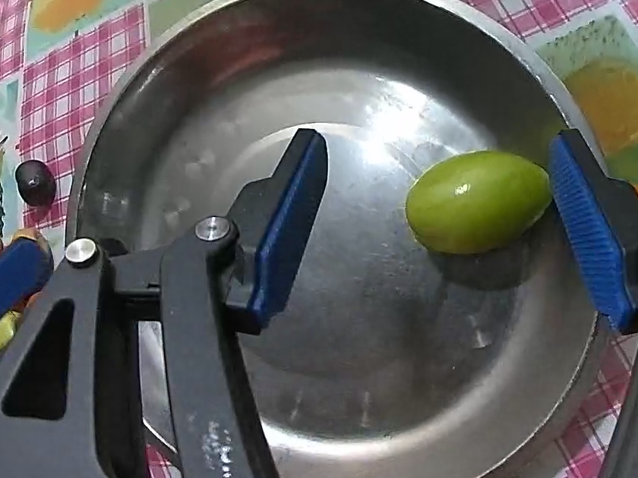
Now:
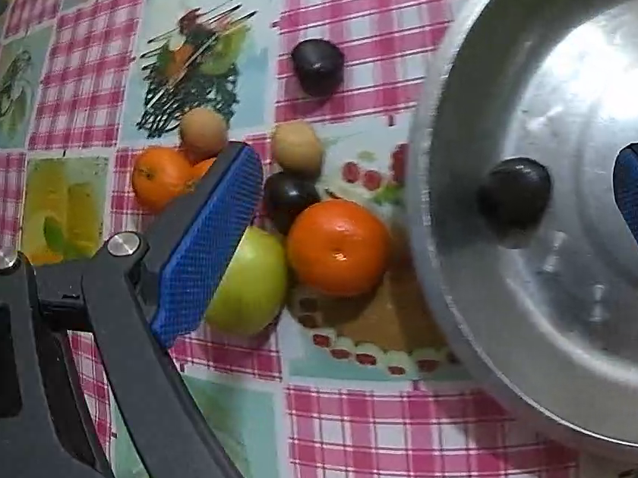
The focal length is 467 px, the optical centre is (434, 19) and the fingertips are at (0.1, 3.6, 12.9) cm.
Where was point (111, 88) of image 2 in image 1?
out of view
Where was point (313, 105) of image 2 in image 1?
[41, 214]
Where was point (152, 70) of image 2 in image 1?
out of view
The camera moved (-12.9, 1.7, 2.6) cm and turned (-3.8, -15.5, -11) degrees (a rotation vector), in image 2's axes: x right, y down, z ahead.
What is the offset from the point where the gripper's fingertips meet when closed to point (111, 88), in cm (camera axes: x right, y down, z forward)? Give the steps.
In image 1: out of view, so can't triangulate
Depth ≈ 25.9 cm
Right of the camera ≈ -21.9 cm
Down from the camera ≈ 4.7 cm
Offset = (right, down, depth) − fingertips = (-21.9, 4.7, 25.9) − (0.1, 3.6, 12.9) = (-22.0, 1.1, 13.0) cm
Between the fingers? no
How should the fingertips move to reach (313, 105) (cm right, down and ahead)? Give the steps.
In image 1: (41, 214)
Lens distortion: too large to triangulate
Depth ≈ 22.0 cm
Right of the camera ≈ -5.9 cm
Down from the camera ≈ 4.2 cm
Offset = (right, down, depth) − fingertips = (-5.9, 4.2, 22.0) − (0.1, 3.6, 12.9) = (-6.0, 0.6, 9.1) cm
Between the fingers? no
